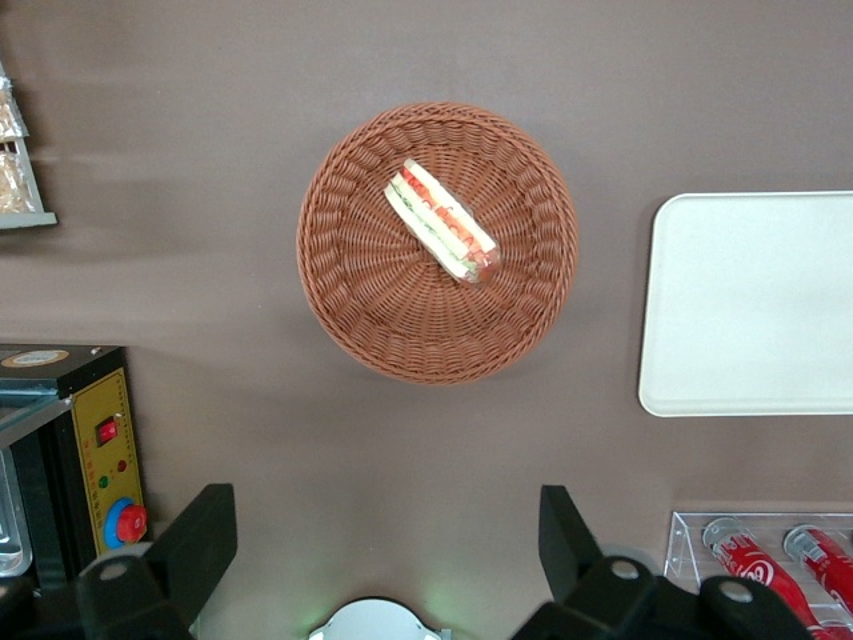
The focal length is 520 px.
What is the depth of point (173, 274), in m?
0.609
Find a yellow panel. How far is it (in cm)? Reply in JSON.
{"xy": [85, 451], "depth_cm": 55.9}
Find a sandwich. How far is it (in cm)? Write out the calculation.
Location: (440, 222)
Opposite edges: (420, 240), (460, 205)
Apparent size = √((460 − 420)² + (240 − 205)²) = 53 px
True size ≈ 5.1 cm
Depth = focal length × true size ÷ apparent size = 520 × 5.1 ÷ 53 = 50.0 cm
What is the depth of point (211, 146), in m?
0.571
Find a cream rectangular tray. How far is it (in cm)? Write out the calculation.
Location: (753, 300)
Opposite edges: (745, 194), (745, 415)
Apparent size = 415 − 194 = 221 px
True size ≈ 27.0 cm
Depth = focal length × true size ÷ apparent size = 520 × 27.0 ÷ 221 = 63.5 cm
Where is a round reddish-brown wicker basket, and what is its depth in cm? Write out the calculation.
Location: (349, 300)
Opposite edges: (296, 243), (577, 243)
Apparent size = 577 − 296 = 281 px
True size ≈ 29.4 cm
Depth = focal length × true size ÷ apparent size = 520 × 29.4 ÷ 281 = 54.4 cm
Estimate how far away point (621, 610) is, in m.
0.091
